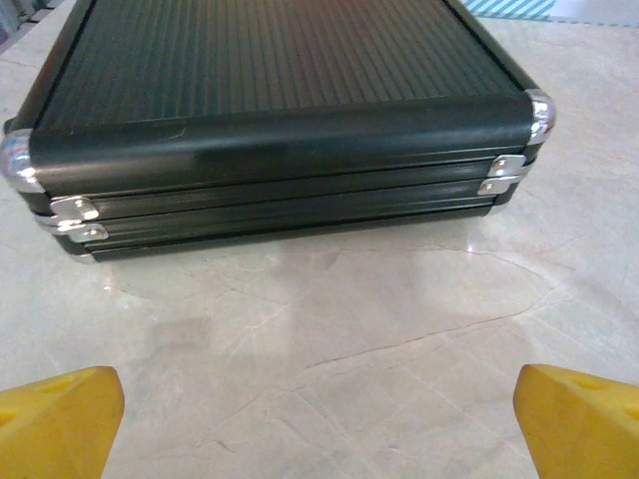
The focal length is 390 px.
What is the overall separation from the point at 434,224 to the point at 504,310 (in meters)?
0.054

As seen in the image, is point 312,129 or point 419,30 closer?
point 312,129

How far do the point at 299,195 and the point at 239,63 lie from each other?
61 millimetres

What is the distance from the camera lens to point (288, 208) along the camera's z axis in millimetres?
163

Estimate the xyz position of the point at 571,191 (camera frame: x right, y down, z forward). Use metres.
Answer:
(0.145, -0.028, 0.218)

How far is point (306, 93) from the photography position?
149 mm

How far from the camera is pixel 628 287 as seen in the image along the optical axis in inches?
7.05

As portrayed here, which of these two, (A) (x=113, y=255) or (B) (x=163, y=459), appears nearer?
(B) (x=163, y=459)

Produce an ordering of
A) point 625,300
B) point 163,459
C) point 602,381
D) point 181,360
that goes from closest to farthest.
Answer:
1. point 602,381
2. point 163,459
3. point 181,360
4. point 625,300

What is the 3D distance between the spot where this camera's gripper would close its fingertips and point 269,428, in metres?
0.058

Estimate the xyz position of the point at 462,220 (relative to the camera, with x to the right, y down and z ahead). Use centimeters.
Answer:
(7.7, -1.1, 20.2)

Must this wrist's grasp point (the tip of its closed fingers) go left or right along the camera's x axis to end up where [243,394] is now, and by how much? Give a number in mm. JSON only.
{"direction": "left", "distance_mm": 27}

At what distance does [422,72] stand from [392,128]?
0.114ft

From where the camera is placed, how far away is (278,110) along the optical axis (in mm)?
143

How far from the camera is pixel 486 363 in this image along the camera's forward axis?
15.5 centimetres

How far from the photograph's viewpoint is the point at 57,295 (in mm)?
169

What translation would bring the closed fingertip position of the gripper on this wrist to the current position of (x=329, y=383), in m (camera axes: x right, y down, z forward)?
(0.005, 0.019, 0.056)

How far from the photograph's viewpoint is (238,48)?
0.171 m

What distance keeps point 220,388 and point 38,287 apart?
9.6cm

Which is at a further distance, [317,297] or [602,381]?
[317,297]

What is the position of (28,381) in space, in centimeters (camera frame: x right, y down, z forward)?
(-10.8, 5.3, 14.6)

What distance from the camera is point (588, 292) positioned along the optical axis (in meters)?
0.177

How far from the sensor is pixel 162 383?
0.483ft

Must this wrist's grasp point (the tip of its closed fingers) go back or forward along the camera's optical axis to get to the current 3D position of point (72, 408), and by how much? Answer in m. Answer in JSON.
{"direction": "back", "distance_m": 0.017}

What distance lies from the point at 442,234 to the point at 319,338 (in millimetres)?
84

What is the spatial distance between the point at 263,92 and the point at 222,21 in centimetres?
6.4

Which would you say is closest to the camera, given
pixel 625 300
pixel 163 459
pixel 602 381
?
pixel 602 381
